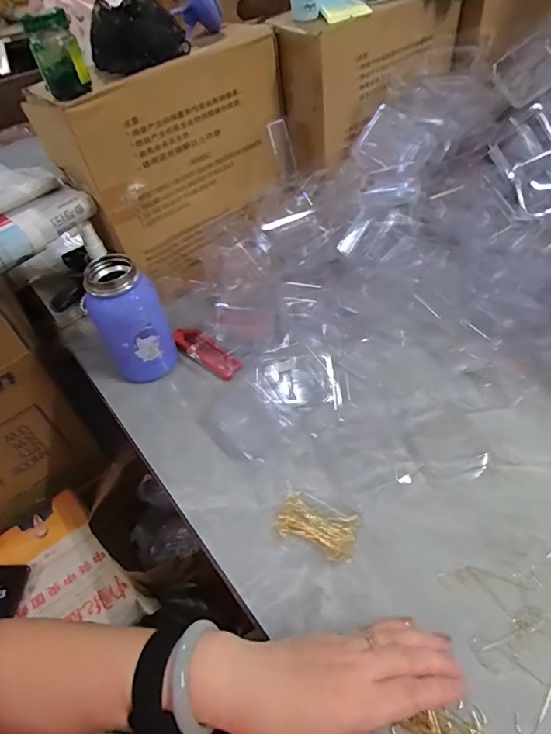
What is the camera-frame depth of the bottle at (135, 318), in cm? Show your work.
Edge pixels: (96, 259), (163, 376)
Physical size across the line of sight: about 15.4 cm
Size in the image = sqrt((163 - 96)^2 + (376 - 259)^2) = 135 px
Focal length: about 450 px
Distance = focal length * physical size / size in the image = 450 * 15.4 / 135 = 51.3 cm
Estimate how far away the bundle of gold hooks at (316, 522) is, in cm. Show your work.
Edge pixels: (276, 511), (355, 541)
Physical size across the line of sight: about 7.5 cm
Size in the image = sqrt((355 - 276)^2 + (541 - 511)^2) = 85 px
Distance = focal length * physical size / size in the image = 450 * 7.5 / 85 = 39.7 cm
